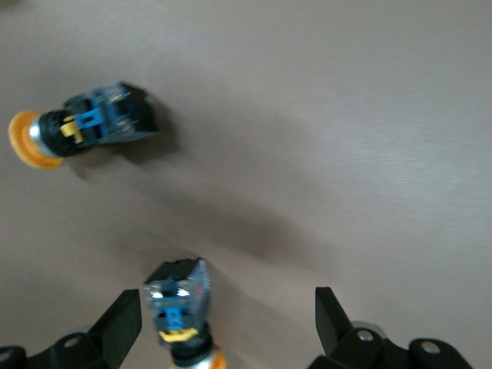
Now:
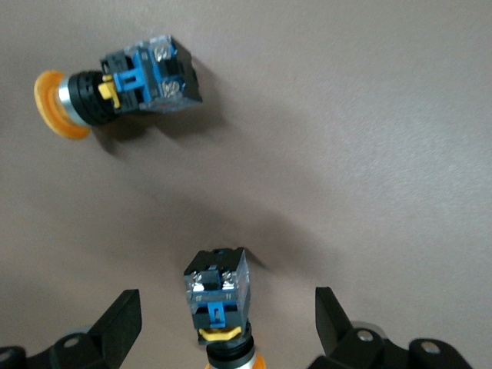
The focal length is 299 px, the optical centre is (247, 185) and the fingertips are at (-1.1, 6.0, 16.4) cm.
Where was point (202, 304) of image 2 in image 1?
[160, 309]
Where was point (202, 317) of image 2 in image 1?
[161, 321]
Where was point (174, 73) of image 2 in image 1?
[126, 112]
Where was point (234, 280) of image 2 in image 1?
[188, 288]
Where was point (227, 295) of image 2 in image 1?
[182, 301]
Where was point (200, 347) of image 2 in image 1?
[164, 347]
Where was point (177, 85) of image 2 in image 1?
[129, 122]
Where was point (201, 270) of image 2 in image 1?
[160, 280]
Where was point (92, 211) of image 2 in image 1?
[68, 228]
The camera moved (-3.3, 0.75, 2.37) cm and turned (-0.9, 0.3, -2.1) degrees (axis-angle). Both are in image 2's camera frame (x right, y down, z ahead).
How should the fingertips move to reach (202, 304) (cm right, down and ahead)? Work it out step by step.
Same point in image 1: (160, 309)
Lens distortion: small
Corrected for the turn = (160, 309) rotated by (0.9, -0.3, 2.1) degrees = (154, 300)
Parallax in x = 154 - 202 = -48 px
Pixels from centre = 154 - 247 = -93 px
Depth = (focal length · move right - pixels from centre · move ahead) / parallax = (299 · (-3.3) - (-93) · 2.37) / (-48) = (-986.7 - (-220.41)) / (-48) = -766.29 / (-48) = 16.0 cm
Right of the camera = (x - centre x) · depth / focal length = (202 - 247) · 16.0 / 299 = -2.4 cm
Down from the camera = (y - centre y) · depth / focal length = (304 - 185) · 16.0 / 299 = 6.4 cm
From the fingertips = (right, down, depth) - fingertips = (-2.4, 6.4, 16.0) - (-1.1, 6.0, 16.4) = (-1.3, 0.4, -0.4) cm
If I closed now, would that point be between the fingertips? yes
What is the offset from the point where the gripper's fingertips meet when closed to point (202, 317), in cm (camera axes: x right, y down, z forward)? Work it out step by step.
Same point in image 1: (161, 321)
Lens distortion: small
Corrected for the turn = (161, 321) rotated by (0.9, -0.3, 2.1) degrees = (155, 312)
Parallax in x = 155 - 202 = -47 px
Pixels from centre = 155 - 247 = -92 px
Depth = (focal length · move right - pixels from centre · move ahead) / parallax = (299 · (-3.3) - (-92) · 2.37) / (-47) = (-986.7 - (-218.04)) / (-47) = -768.66 / (-47) = 16.4 cm
Right of the camera = (x - centre x) · depth / focal length = (202 - 247) · 16.4 / 299 = -2.5 cm
Down from the camera = (y - centre y) · depth / focal length = (317 - 185) · 16.4 / 299 = 7.2 cm
From the fingertips = (right, down, depth) - fingertips = (-2.5, 7.2, 16.4) - (-1.1, 6.0, 16.4) = (-1.4, 1.2, 0.0) cm
If I closed now, would that point be between the fingertips? maybe
